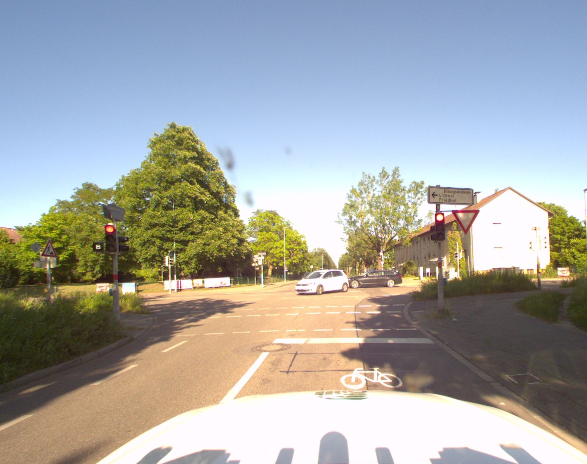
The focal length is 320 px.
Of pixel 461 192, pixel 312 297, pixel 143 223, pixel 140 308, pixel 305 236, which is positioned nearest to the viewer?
pixel 461 192

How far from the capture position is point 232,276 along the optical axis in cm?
4000

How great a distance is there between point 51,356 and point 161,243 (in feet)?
86.4

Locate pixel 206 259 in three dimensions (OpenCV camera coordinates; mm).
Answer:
(-8111, 2715, 32134)

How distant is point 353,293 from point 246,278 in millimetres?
24658

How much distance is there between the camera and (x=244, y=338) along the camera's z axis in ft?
24.5

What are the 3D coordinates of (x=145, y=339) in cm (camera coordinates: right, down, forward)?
(-368, 271, 849)

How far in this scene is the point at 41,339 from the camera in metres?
6.20

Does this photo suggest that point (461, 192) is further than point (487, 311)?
Yes

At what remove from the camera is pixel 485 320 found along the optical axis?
7631mm

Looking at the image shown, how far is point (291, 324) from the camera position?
8869mm

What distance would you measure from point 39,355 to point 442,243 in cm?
4423

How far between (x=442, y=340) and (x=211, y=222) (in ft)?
95.2

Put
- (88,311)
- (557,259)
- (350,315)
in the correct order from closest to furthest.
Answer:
(88,311)
(350,315)
(557,259)

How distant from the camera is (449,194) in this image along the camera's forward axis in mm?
9426

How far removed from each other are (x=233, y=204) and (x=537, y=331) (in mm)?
40335

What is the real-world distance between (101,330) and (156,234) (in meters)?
24.3

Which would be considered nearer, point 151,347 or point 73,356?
point 73,356

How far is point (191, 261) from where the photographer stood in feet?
102

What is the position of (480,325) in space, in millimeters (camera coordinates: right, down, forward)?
(4520, 2212, 7087)

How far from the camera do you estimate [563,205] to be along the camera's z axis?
71.2m

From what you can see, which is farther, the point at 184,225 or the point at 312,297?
the point at 184,225

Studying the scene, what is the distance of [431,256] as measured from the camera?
4730cm
